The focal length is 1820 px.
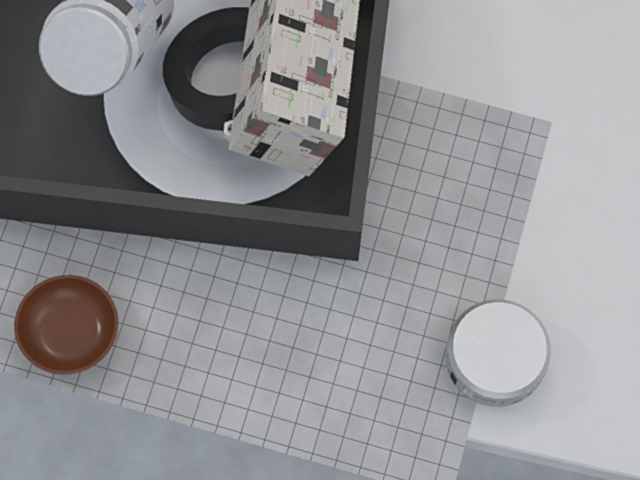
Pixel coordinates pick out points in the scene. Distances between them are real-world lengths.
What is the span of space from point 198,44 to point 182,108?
6.9cm

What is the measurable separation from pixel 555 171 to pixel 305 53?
0.863 feet

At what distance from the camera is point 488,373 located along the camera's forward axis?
1.483 meters

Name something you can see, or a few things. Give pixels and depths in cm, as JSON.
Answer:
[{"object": "can", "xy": [497, 352], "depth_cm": 148.9}, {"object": "jar", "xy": [100, 41], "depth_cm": 142.8}]

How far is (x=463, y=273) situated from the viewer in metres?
1.548

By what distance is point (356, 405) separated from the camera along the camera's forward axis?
150.8 centimetres

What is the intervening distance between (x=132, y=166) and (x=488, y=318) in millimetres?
328

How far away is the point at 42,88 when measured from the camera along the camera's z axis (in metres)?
1.594

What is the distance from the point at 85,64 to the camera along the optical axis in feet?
4.717

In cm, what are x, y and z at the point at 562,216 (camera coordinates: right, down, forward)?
(20.9, -2.0, 156.7)

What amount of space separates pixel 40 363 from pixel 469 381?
1.158 ft

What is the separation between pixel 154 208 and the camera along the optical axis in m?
1.485

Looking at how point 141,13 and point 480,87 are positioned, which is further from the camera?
point 480,87

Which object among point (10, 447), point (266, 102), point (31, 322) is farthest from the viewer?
point (10, 447)

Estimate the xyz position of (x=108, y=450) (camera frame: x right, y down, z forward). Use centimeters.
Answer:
(-26.7, 26.6, 229.5)

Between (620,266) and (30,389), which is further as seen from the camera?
(30,389)

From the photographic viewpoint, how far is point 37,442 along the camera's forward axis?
7.534ft

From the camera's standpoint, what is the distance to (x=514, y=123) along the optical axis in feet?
5.230
